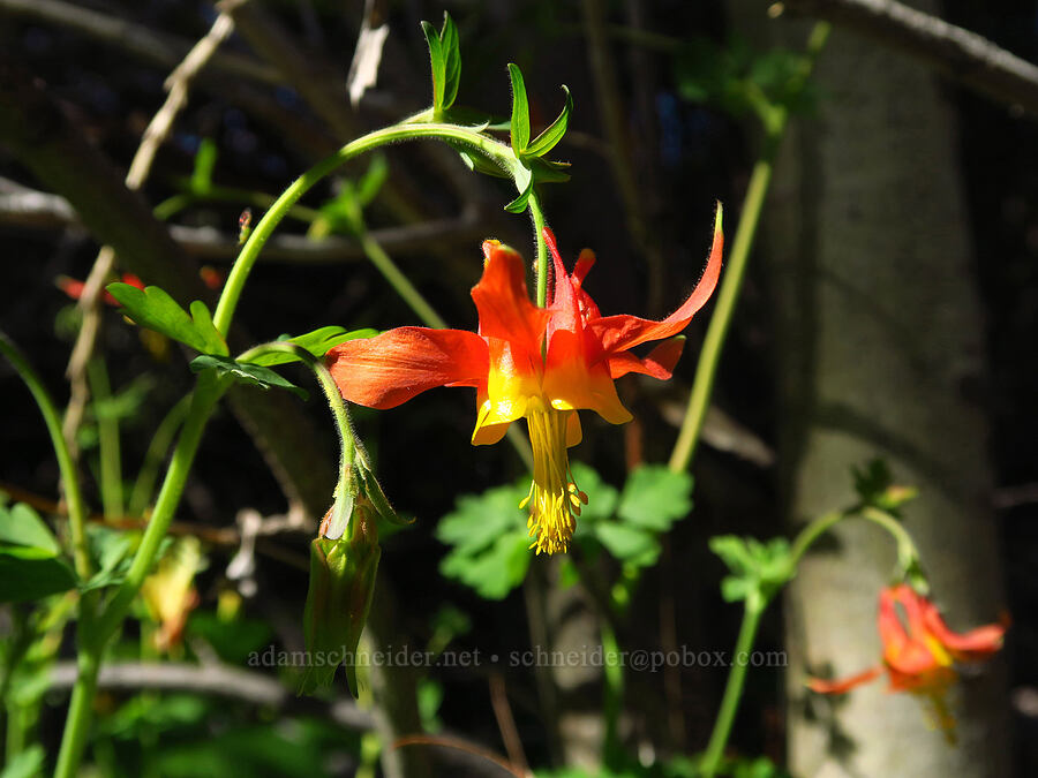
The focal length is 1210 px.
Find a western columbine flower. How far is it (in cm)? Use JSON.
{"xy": [525, 369], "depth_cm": 13.2}
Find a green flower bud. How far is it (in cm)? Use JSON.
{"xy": [339, 599], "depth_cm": 13.2}
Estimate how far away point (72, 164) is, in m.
0.155
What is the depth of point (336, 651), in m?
0.132
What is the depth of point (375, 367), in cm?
12.7
